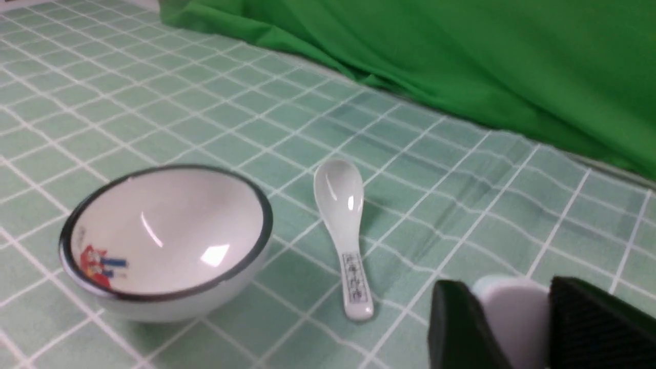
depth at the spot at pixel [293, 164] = 40.3cm
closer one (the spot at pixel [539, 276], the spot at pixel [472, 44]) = The spot at pixel [539, 276]
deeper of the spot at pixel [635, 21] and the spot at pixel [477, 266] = The spot at pixel [635, 21]
